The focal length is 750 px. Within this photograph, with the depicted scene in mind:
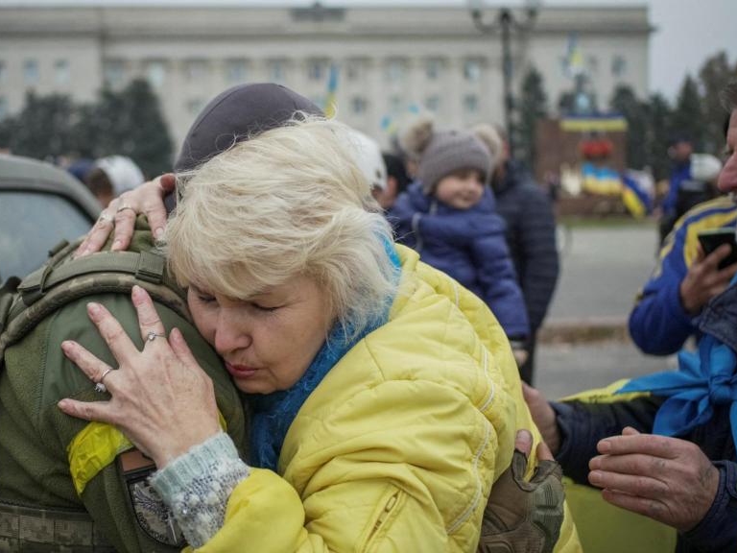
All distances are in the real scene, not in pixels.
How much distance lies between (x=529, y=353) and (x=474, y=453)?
3712 mm

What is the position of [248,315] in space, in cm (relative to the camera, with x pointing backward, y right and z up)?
(-144, -23, -7)

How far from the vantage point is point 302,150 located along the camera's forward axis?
4.79 feet

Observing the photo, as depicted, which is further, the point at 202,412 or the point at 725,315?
the point at 725,315

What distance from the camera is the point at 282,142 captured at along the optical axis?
148cm

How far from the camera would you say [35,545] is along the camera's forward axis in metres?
1.39

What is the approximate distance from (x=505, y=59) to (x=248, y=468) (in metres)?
18.4

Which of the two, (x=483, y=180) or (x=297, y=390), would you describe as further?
(x=483, y=180)

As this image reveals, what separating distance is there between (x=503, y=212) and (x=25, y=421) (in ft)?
12.7

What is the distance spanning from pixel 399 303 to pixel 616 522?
1164 mm

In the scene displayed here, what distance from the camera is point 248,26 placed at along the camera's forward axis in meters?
74.3

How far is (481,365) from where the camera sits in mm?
1537

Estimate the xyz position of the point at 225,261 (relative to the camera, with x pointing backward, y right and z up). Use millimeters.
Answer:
(-1358, -261, 27)

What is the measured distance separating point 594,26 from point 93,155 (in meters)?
51.3

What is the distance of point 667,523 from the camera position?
6.22 feet

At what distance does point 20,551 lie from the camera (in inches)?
54.9

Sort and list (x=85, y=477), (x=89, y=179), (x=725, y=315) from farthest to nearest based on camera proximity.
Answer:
1. (x=89, y=179)
2. (x=725, y=315)
3. (x=85, y=477)

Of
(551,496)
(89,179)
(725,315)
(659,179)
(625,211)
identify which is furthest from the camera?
(659,179)

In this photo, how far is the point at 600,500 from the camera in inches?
91.2

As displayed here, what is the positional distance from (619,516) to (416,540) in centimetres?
122

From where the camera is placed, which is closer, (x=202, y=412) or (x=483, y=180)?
(x=202, y=412)

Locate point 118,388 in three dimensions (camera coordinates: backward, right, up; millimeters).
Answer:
(-1317, -443, -198)

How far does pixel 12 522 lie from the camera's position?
1.39 metres
